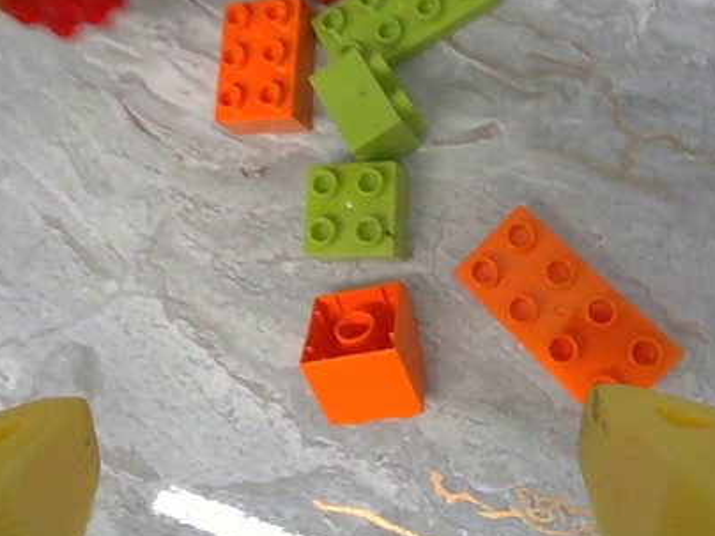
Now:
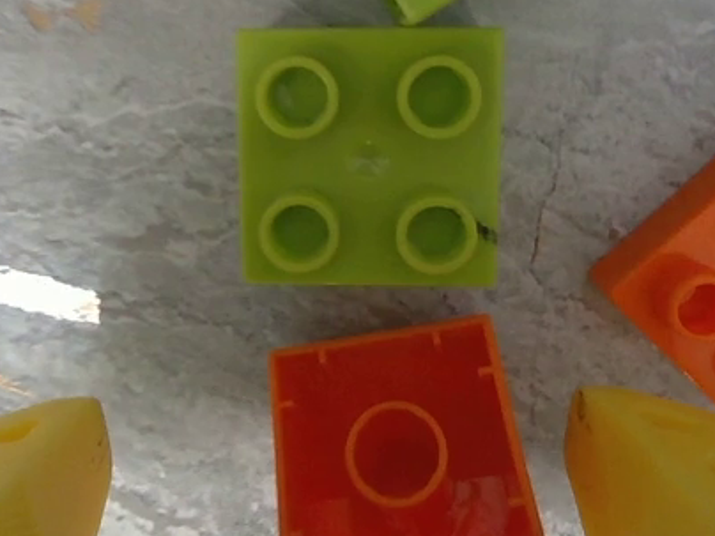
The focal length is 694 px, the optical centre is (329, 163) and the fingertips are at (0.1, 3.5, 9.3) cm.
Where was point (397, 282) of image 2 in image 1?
[354, 251]
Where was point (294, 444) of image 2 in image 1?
[316, 328]
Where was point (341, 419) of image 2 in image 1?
[336, 319]
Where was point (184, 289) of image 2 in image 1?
[288, 283]
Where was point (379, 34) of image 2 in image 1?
[352, 164]
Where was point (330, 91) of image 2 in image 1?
[333, 181]
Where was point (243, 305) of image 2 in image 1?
[310, 289]
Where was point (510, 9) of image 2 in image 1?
[420, 164]
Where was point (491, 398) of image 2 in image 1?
[394, 307]
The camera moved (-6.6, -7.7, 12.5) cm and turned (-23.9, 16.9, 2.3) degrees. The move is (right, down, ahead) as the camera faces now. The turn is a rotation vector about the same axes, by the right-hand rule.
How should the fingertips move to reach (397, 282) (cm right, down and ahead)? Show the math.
Match in image 1: (354, 251)
Lens distortion: small
Corrected for the turn = (354, 251) rotated by (23.9, -16.9, -2.3) degrees = (137, -46)
Parallax in y = -46 - 282 = -328 px
Pixels from centre = -46 - 163 = -209 px
Depth = (focal length × move down - pixels from centre × move ahead) / parallax = (694 × (-7.7) - (-209) × 12.5) / (-328) = (-5343.8 - (-2612.5)) / (-328) = -2731.3 / (-328) = 8.3 cm
Right of the camera = (x - centre x) × depth / focal length = (397 - 329) × 8.3 / 694 = 0.8 cm
Down from the camera = (y - centre y) × depth / focal length = (282 - 163) × 8.3 / 694 = 1.4 cm
From the fingertips = (right, down, depth) - fingertips = (0.8, 1.4, 8.3) - (0.1, 3.5, 9.3) = (0.7, -2.1, -1.0) cm
Would closing now pinch that exact spot? no
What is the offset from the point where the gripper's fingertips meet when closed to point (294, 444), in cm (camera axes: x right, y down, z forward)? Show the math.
Match in image 1: (316, 328)
Lens distortion: small
Corrected for the turn = (316, 328) rotated by (23.9, -16.9, -2.3) degrees = (103, 38)
Parallax in y = 38 - 444 = -406 px
Pixels from centre = 38 - 163 = -125 px
Depth = (focal length × move down - pixels from centre × move ahead) / parallax = (694 × (-7.7) - (-125) × 12.5) / (-406) = (-5343.8 - (-1562.5)) / (-406) = -3781.3 / (-406) = 9.3 cm
Right of the camera = (x - centre x) × depth / focal length = (294 - 329) × 9.3 / 694 = -0.5 cm
Down from the camera = (y - centre y) × depth / focal length = (444 - 163) × 9.3 / 694 = 3.8 cm
From the fingertips = (right, down, depth) - fingertips = (-0.5, 3.8, 9.3) - (0.1, 3.5, 9.3) = (-0.6, 0.3, 0.0) cm
Would closing now pinch that exact spot? yes
